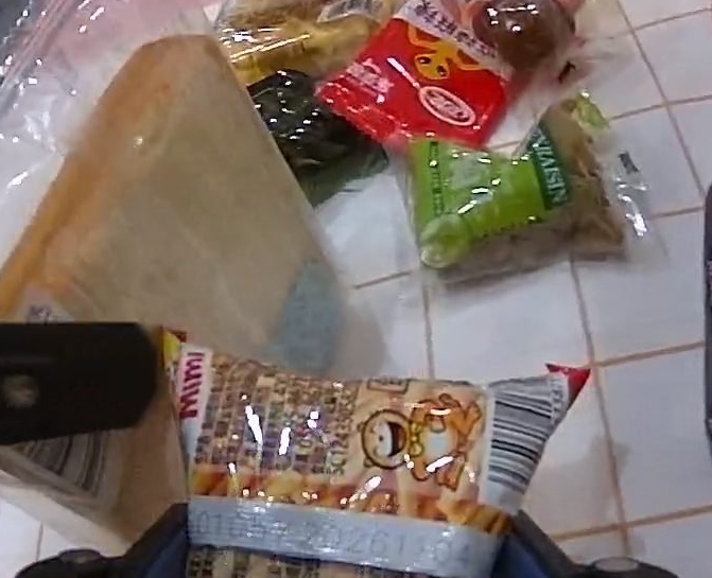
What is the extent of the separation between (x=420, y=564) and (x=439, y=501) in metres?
0.010

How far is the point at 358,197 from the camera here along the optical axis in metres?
0.294

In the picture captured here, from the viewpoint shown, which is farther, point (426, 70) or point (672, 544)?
point (426, 70)

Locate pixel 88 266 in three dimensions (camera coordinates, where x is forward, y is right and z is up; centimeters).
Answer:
(14.0, -4.9, 0.4)

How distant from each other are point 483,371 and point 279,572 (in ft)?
0.427

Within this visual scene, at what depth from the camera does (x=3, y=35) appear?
5.313 feet

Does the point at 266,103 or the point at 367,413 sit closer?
the point at 367,413

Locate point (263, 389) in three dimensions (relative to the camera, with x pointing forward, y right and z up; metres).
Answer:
(0.128, -0.015, -0.016)

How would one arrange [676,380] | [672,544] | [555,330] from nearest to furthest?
[672,544]
[676,380]
[555,330]

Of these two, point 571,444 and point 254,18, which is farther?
point 254,18

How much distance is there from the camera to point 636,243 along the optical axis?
0.240 m

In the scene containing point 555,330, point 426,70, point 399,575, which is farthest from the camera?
point 426,70

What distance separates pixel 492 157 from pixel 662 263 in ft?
0.202

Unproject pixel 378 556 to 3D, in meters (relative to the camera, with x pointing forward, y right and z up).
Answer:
(0.114, 0.003, -0.040)

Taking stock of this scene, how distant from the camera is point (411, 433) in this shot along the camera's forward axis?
12.2 cm

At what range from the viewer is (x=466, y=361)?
238 millimetres

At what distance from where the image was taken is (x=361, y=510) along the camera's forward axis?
0.383ft

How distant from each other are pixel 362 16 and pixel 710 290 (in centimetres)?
18.5

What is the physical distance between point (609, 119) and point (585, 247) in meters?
0.061

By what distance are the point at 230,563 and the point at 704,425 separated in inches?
5.52

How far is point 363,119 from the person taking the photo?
0.284 m

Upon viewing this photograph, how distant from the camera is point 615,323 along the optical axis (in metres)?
0.226

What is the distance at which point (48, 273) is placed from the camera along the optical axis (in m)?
0.133
